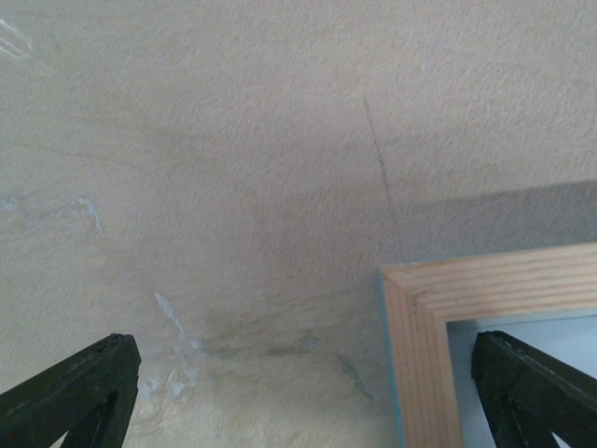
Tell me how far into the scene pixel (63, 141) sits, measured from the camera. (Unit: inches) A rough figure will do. 5 inches
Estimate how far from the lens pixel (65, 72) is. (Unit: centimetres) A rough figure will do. 14 centimetres
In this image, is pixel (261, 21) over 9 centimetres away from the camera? yes
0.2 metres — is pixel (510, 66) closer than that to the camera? yes
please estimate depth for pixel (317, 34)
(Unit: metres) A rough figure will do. 0.13 metres
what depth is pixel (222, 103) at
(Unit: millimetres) 129 millimetres
